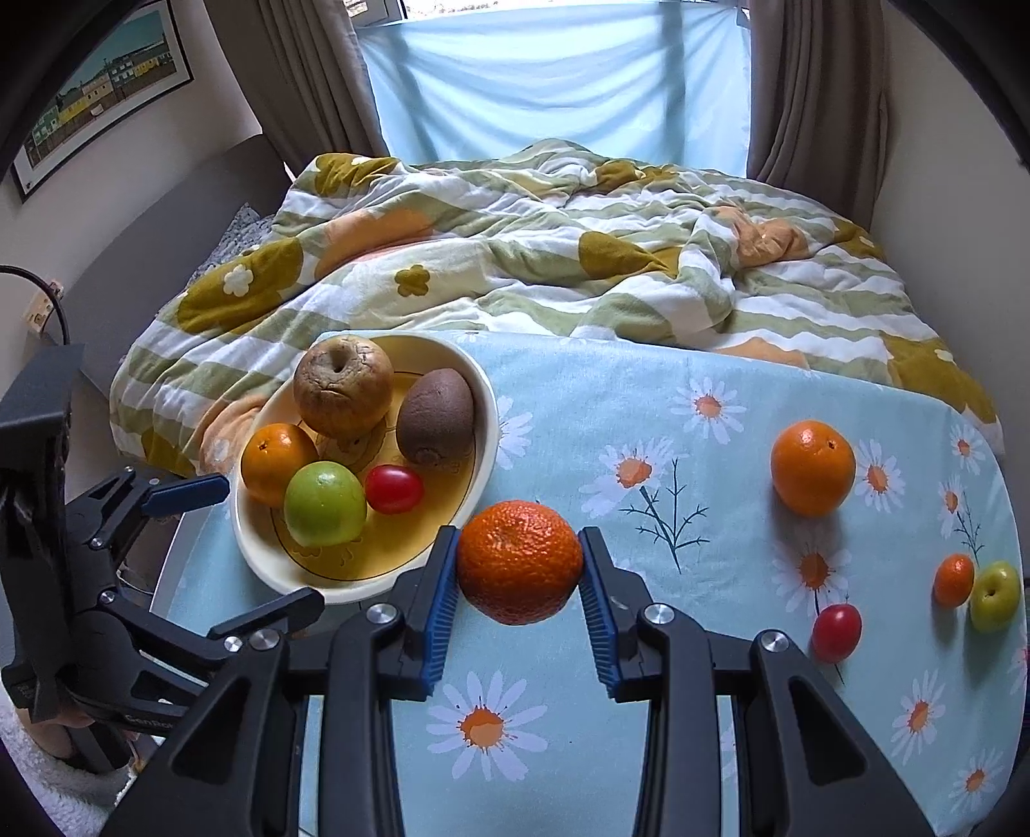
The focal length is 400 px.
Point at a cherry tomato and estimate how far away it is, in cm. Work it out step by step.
Pixel: (394, 489)
Edges: (394, 465), (394, 514)
Apparent size = 514 - 465 = 49 px
Physical size ≈ 2.8 cm
Distance from the camera = focal length · physical size / apparent size = 400 · 2.8 / 49 = 22.9 cm
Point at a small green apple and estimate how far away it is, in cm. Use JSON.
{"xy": [323, 510], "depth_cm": 19.1}
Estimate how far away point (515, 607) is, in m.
0.10
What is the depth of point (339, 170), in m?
0.78
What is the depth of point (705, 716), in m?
0.05
